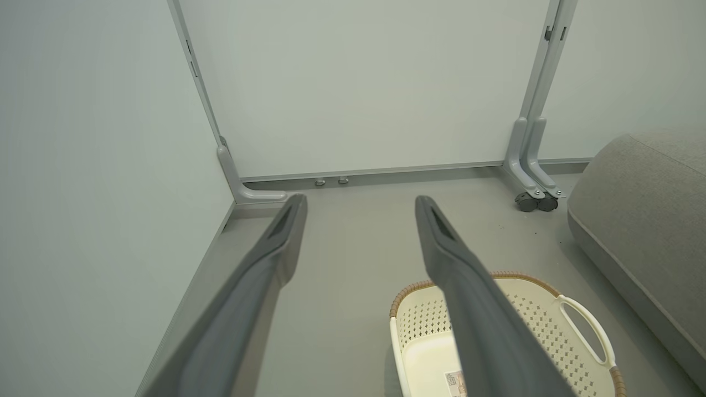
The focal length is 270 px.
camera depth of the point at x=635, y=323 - 21 inches
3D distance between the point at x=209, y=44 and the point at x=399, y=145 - 24 inches
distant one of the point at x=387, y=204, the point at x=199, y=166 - the point at x=387, y=204
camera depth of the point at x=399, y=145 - 35 inches
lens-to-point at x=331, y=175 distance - 37 inches
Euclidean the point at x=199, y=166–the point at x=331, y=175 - 17 inches
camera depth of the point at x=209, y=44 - 27 inches
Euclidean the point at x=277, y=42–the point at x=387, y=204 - 22 inches
